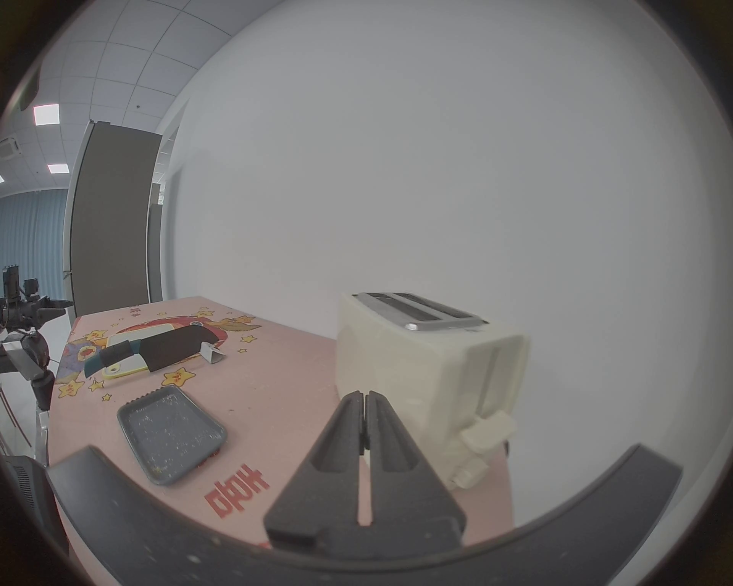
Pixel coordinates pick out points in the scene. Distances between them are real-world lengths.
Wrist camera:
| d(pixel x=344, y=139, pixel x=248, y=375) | 57 centimeters |
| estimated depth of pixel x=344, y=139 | 43 centimeters |
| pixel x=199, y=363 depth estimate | 30 centimeters |
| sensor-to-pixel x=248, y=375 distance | 30 centimeters |
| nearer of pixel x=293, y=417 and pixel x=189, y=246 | Pixel x=293, y=417 |
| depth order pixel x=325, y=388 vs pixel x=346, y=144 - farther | Pixel x=346, y=144 |
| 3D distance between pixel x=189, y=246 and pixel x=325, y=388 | 109 centimeters |
